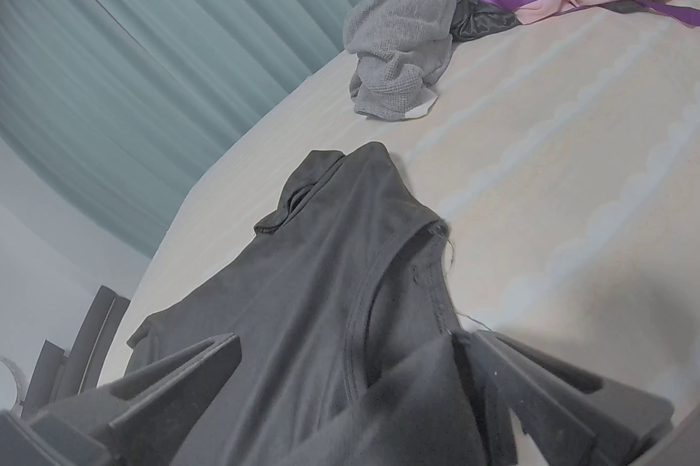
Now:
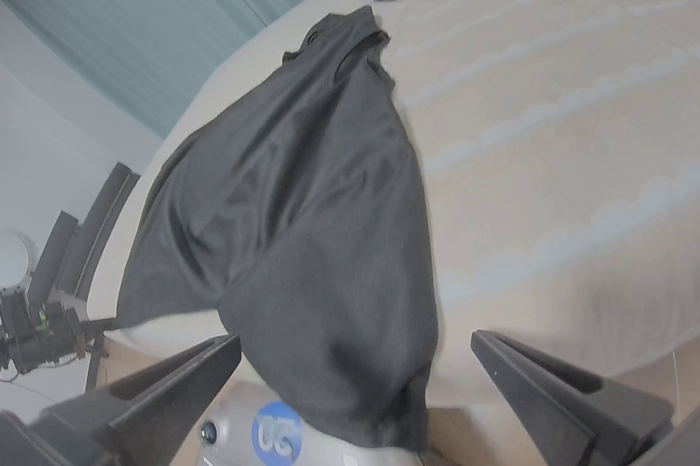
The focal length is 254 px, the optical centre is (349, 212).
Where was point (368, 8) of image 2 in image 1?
[378, 145]
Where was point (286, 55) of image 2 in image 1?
[263, 230]
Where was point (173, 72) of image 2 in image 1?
[150, 191]
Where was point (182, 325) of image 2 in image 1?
out of view
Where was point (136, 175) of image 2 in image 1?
[124, 300]
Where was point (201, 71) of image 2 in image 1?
[178, 188]
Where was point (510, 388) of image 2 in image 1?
on the gripper
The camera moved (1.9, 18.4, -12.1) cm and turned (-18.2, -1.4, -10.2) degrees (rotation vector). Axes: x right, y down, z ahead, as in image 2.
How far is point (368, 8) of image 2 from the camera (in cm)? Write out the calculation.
Match in image 1: (378, 145)
Lens distortion: too large to triangulate
Depth ~ 30.8 cm
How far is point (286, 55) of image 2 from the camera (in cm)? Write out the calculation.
Match in image 1: (263, 230)
Lens distortion: too large to triangulate
Depth ~ 39.6 cm
